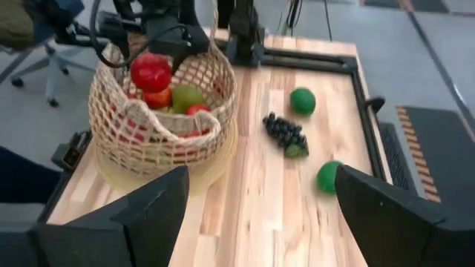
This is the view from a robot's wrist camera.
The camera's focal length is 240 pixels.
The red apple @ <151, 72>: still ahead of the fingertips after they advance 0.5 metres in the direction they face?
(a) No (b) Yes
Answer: a
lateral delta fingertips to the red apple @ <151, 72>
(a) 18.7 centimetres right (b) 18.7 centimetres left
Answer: b
